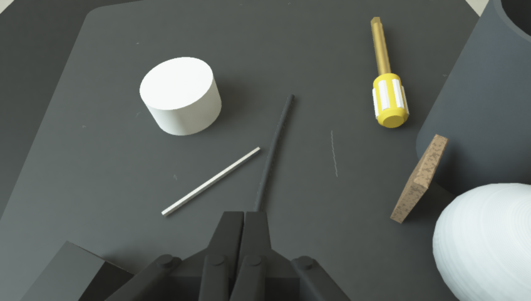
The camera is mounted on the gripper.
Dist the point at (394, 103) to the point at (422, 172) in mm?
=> 79 millimetres
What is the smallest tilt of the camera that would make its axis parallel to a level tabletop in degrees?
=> 56°
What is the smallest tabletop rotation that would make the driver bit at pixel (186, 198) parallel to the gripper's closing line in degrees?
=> 38°
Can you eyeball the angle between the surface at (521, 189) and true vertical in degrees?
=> 51°
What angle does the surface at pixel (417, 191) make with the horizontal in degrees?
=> 90°
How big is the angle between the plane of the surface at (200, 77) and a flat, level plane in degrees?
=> 0°
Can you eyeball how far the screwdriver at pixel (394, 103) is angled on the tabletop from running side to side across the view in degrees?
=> 84°
